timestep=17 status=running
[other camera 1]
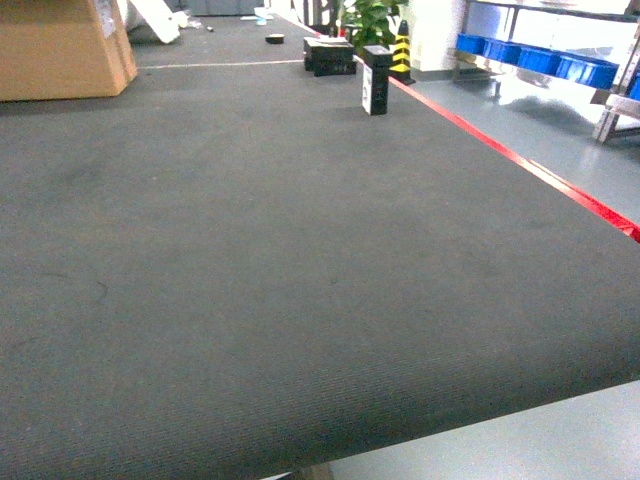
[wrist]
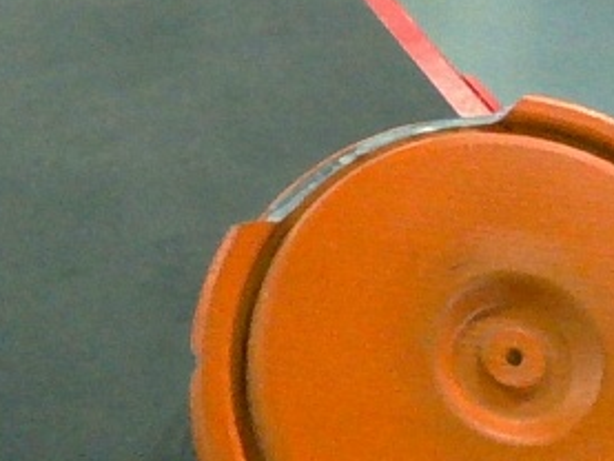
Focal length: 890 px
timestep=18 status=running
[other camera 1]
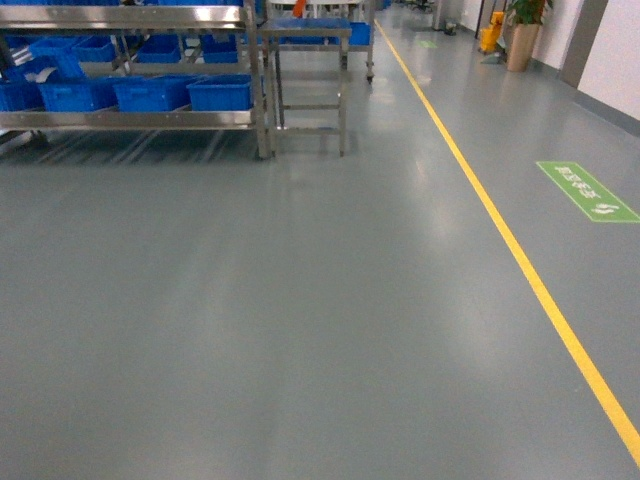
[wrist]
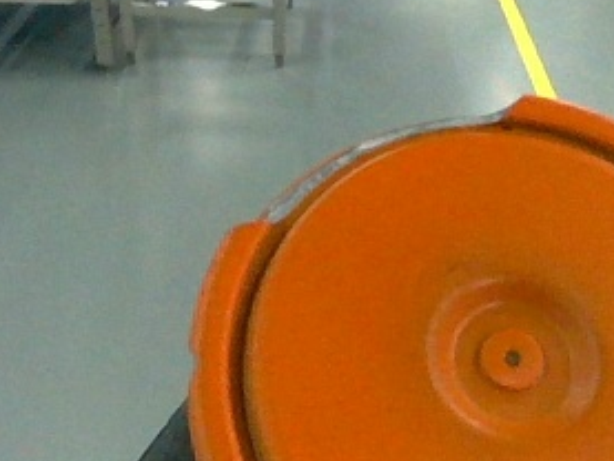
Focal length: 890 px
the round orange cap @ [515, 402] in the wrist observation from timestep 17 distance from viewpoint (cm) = 7
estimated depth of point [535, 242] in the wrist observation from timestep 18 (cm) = 7
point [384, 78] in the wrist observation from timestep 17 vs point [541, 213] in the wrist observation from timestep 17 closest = point [541, 213] in the wrist observation from timestep 17
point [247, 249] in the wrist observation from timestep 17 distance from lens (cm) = 7
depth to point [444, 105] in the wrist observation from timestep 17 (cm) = 68
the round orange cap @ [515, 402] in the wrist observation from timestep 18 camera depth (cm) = 7
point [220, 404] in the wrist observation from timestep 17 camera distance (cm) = 7
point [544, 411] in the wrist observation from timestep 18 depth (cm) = 7
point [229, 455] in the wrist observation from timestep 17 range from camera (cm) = 7
